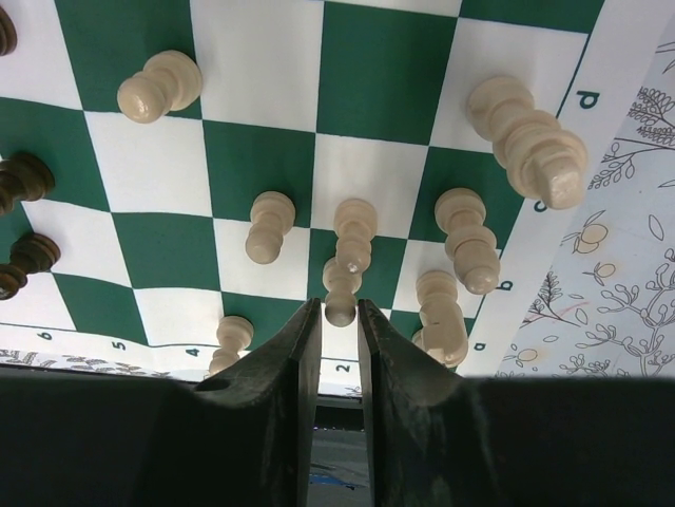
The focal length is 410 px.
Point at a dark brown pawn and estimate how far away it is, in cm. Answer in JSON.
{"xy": [26, 180], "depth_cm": 13.8}
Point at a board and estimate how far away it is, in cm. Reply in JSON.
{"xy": [331, 100], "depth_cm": 12.7}
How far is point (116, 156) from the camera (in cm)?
14.0
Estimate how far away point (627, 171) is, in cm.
13.8
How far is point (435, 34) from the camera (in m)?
0.115
